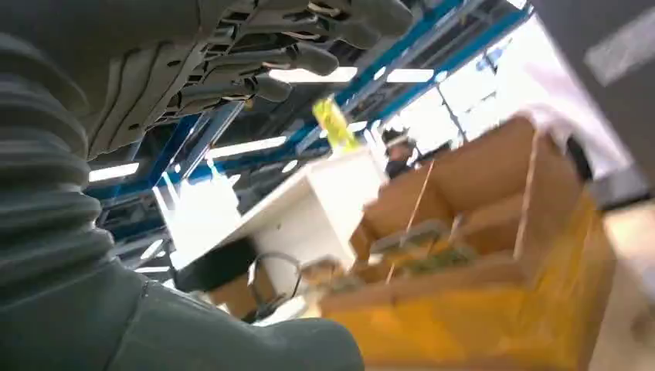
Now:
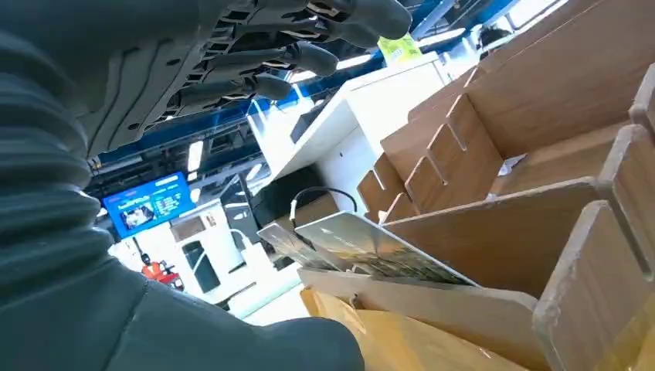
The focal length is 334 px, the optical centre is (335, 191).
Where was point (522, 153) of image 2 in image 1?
[462, 213]
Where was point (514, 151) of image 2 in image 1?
[459, 212]
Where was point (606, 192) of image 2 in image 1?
[531, 215]
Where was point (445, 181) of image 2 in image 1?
[430, 228]
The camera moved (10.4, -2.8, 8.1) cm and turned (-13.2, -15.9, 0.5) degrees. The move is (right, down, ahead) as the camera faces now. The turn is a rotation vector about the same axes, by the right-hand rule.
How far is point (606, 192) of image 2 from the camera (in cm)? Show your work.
In image 1: (531, 215)
Lens distortion: small
Corrected for the turn = (531, 215) rotated by (13.2, 15.9, -0.5) degrees = (688, 131)
Shift in x = 688 - 606 = 82 px
Pixels from centre = 688 - 335 = 353 px
Depth = (focal length * move right - pixels from centre * move ahead) / shift = (334 * 10.4 - 353 * 8.1) / 82 = (3473.6 - 2859.3) / 82 = 614.3 / 82 = 7.5 cm
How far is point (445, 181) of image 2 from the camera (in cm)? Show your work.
In image 1: (430, 228)
Lens distortion: small
Corrected for the turn = (430, 228) rotated by (13.2, 15.9, -0.5) degrees = (543, 149)
Shift in x = 543 - 445 = 98 px
Pixels from centre = 543 - 335 = 208 px
Depth = (focal length * move right - pixels from centre * move ahead) / shift = (334 * 10.4 - 208 * 8.1) / 98 = (3473.6 - 1684.8) / 98 = 1788.8 / 98 = 18.3 cm
